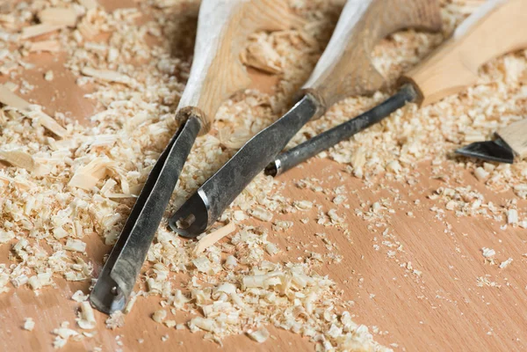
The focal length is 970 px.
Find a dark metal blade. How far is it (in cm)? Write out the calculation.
Position in the image: (142, 223)
Opposite edges: (102, 310), (193, 118)
Apparent span = √((193 - 102)² + (310 - 118)²) = 212 px
Physical span ≈ 8.9 cm
Depth = focal length × physical span / apparent span = 970 × 8.9 / 212 = 40.7 cm
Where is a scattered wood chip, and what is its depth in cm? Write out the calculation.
Position in the image: (106, 76)
Opposite edges: (81, 69), (131, 80)
Apparent span = √((131 - 81)² + (80 - 69)²) = 51 px
Physical span ≈ 2.7 cm
Depth = focal length × physical span / apparent span = 970 × 2.7 / 51 = 51.4 cm
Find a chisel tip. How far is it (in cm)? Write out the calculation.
Position in the image: (488, 151)
Opposite edges: (458, 149), (513, 153)
Apparent span = √((513 - 458)² + (153 - 149)²) = 55 px
Physical span ≈ 2.8 cm
Depth = focal length × physical span / apparent span = 970 × 2.8 / 55 = 49.4 cm
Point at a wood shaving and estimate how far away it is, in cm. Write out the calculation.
Position in the image: (39, 30)
Opposite edges: (20, 34), (63, 25)
Apparent span = √((63 - 20)² + (34 - 25)²) = 44 px
Physical span ≈ 2.4 cm
Depth = focal length × physical span / apparent span = 970 × 2.4 / 44 = 52.9 cm
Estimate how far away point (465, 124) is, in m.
0.51
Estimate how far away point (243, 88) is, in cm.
49.7
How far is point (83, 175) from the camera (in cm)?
44.0
